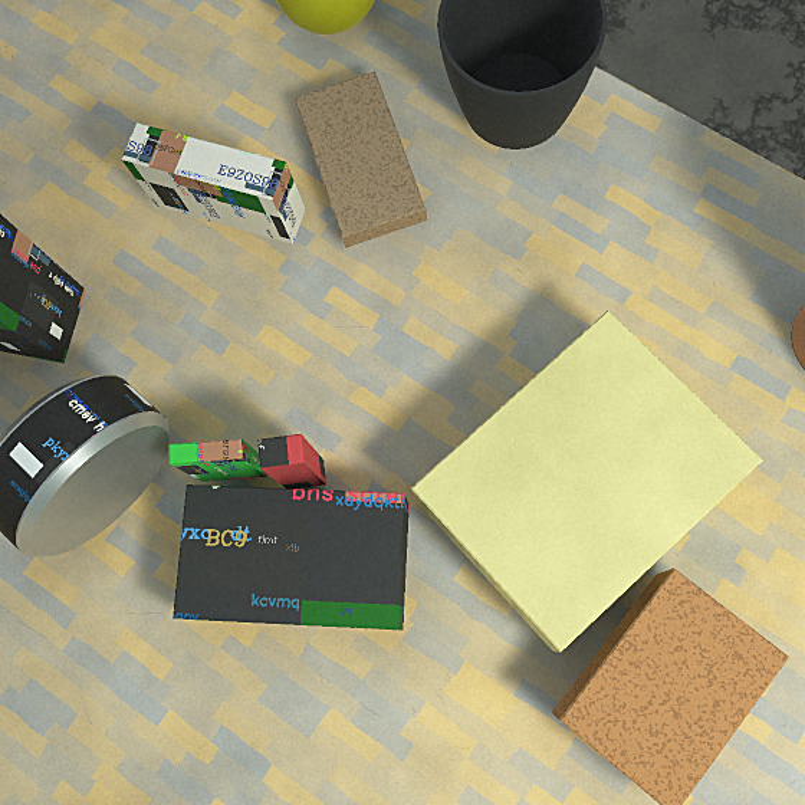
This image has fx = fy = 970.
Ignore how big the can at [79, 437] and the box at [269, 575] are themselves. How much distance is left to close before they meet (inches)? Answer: 0.9 inches
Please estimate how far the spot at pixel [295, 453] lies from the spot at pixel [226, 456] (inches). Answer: 1.4 inches
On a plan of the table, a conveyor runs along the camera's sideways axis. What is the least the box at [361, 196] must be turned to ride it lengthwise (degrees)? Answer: 72°
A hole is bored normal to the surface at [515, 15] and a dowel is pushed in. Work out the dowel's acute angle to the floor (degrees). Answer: 10°
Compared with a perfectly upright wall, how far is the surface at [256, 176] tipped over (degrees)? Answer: 90°
